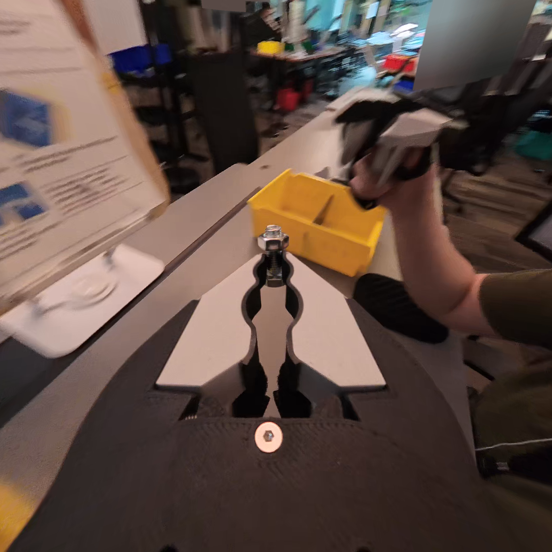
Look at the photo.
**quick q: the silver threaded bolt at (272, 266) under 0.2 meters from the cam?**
Yes.

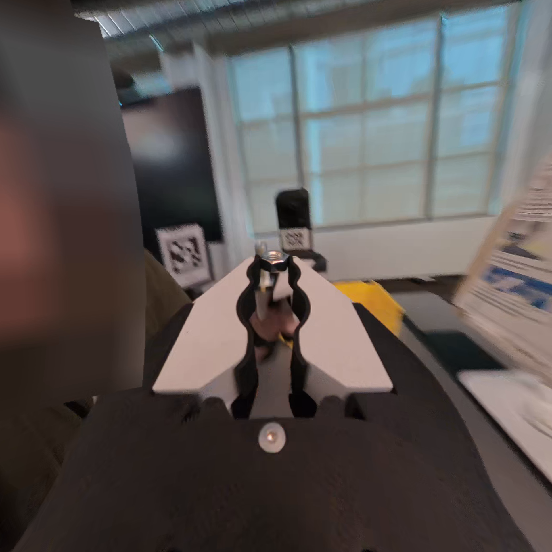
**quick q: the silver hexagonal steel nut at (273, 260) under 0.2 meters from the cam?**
Yes.

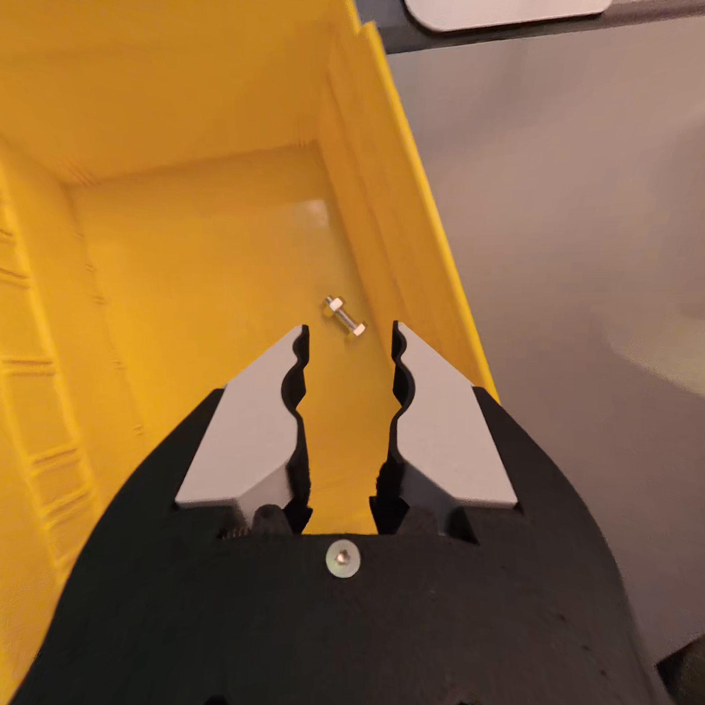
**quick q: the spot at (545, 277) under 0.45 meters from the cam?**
Yes.

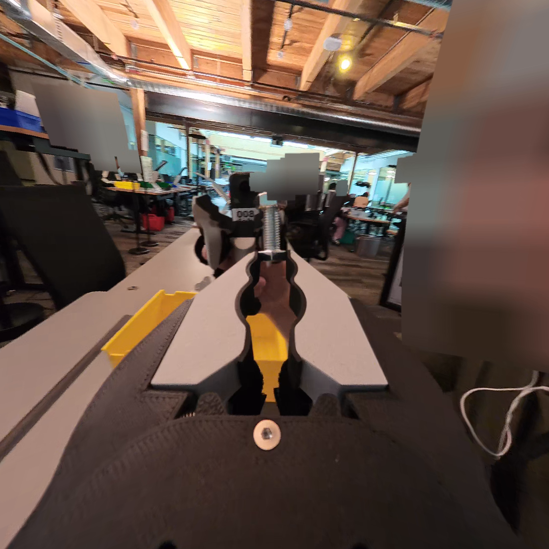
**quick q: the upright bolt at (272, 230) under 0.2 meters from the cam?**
Yes.

